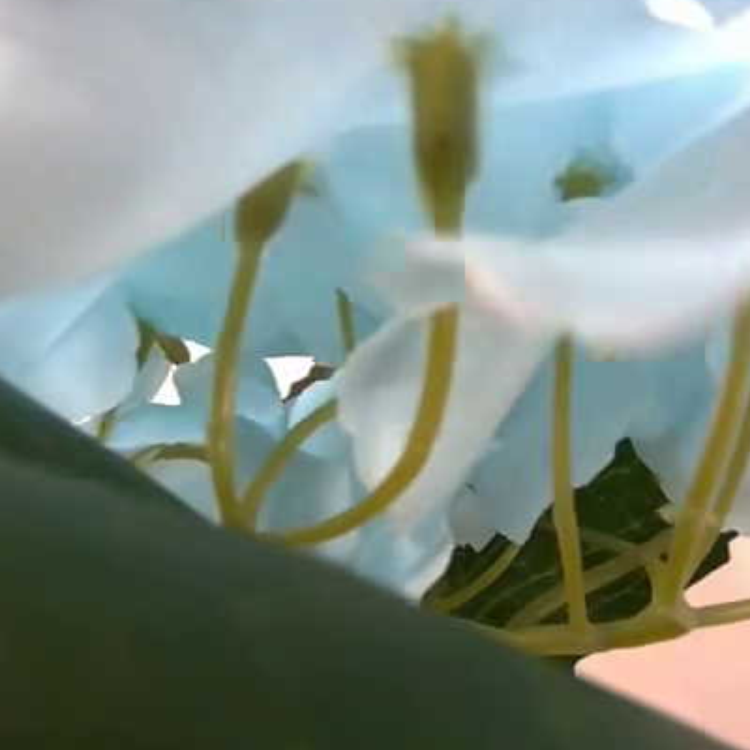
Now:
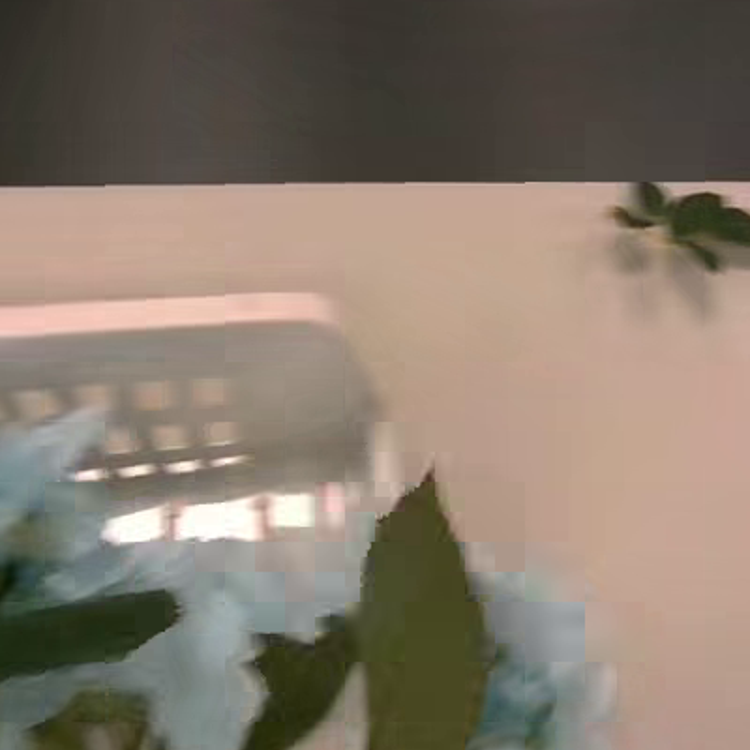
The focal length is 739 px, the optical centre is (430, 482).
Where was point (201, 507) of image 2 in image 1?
out of view
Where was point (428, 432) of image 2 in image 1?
out of view
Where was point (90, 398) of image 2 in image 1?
out of view
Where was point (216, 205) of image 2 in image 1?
out of view
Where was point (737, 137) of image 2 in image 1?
out of view
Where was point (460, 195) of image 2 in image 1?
out of view
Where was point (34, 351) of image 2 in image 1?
out of view
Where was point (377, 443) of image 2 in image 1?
out of view
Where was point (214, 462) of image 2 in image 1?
out of view
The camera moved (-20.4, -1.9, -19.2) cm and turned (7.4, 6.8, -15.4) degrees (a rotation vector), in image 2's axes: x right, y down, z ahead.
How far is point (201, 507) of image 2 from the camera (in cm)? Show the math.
Same point in image 1: out of view, so can't triangulate
Estimated depth ~ 39.0 cm
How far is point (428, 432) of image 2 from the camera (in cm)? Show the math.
Same point in image 1: out of view, so can't triangulate
Estimated depth ~ 43.4 cm
